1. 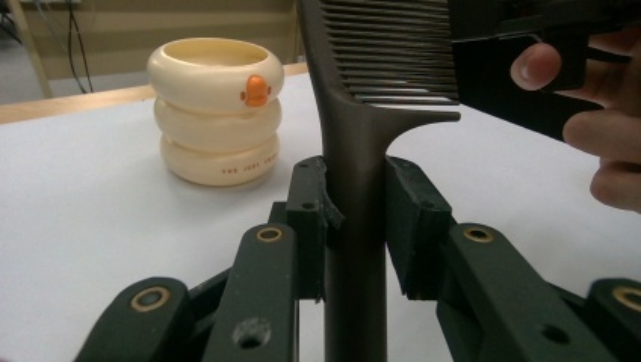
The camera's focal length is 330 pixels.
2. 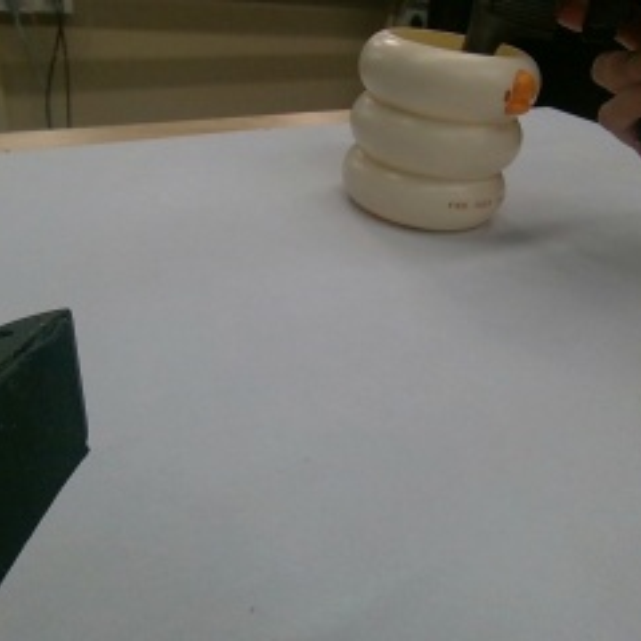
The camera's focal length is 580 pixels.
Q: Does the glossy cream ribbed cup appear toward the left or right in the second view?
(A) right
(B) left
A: A
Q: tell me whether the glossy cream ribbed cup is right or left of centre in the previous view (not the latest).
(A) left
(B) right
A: A
